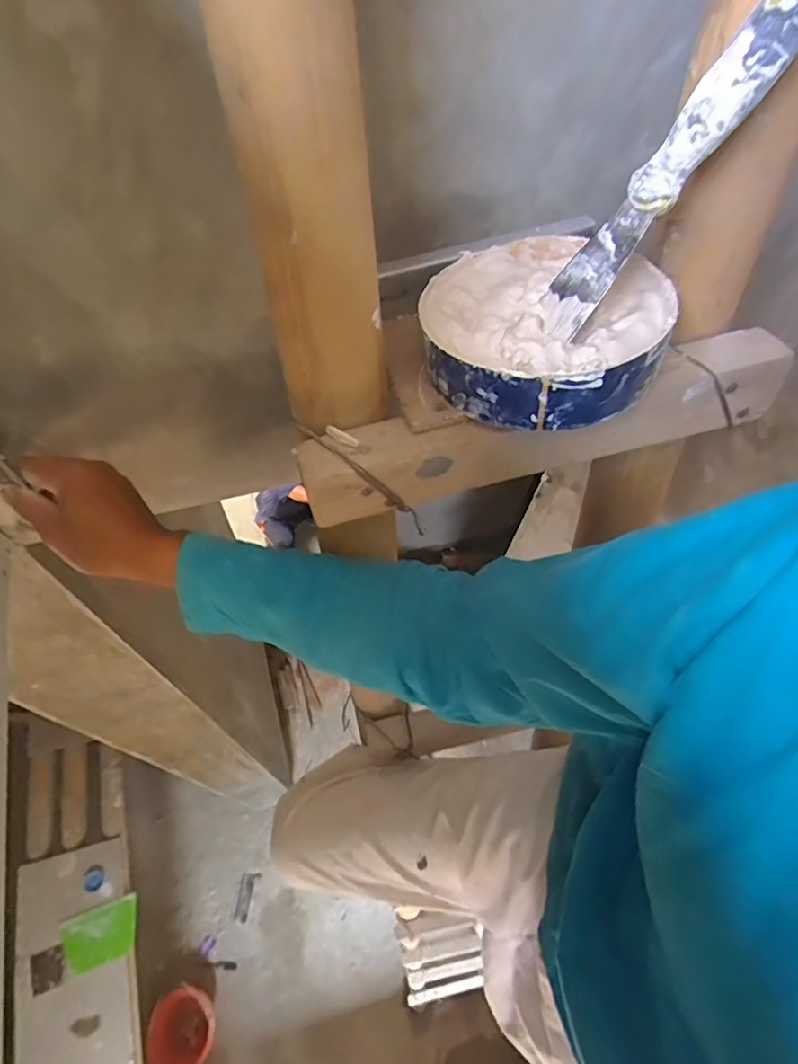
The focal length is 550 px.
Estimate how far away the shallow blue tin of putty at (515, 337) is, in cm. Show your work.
Opposite edges: (416, 313), (677, 313)
Real span ≈ 15.8 cm
Apparent span = 677 − 416 = 261 px
Distance = focal length × real span / apparent span = 550 × 15.8 / 261 = 33.3 cm
